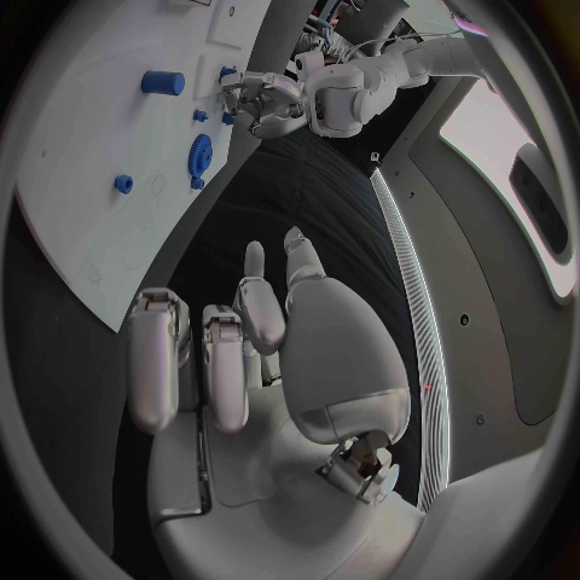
Could you figure out which of the point at x=419, y=329 and the point at x=325, y=186 is farther away?
A. the point at x=325, y=186 B. the point at x=419, y=329
=> A.
Estimate depth: the point at x=361, y=184.
A. 3.4 m B. 5.6 m C. 1.3 m D. 2.1 m
=> D.
Which is nearer to the camera, would you say: the point at x=371, y=236 or the point at x=204, y=128?
A. the point at x=371, y=236 B. the point at x=204, y=128
=> B.
Camera-to-point at x=335, y=225 range?
A. 0.2 m B. 0.4 m C. 0.7 m D. 1.2 m
=> D.
